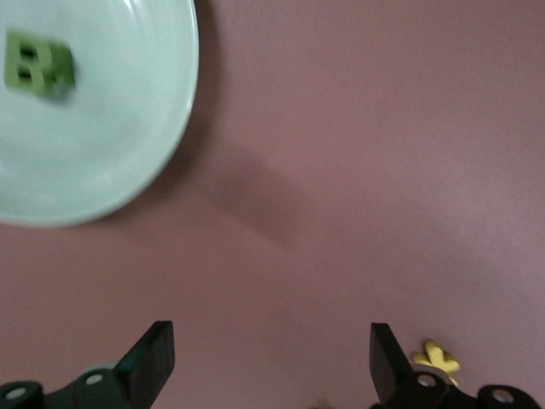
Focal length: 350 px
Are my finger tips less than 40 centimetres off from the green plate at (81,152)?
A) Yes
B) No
A)
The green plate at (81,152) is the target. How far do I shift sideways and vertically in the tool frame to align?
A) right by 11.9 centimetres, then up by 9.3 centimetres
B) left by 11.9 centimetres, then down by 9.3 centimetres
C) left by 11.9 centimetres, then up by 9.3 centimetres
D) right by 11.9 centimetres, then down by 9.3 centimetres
C)
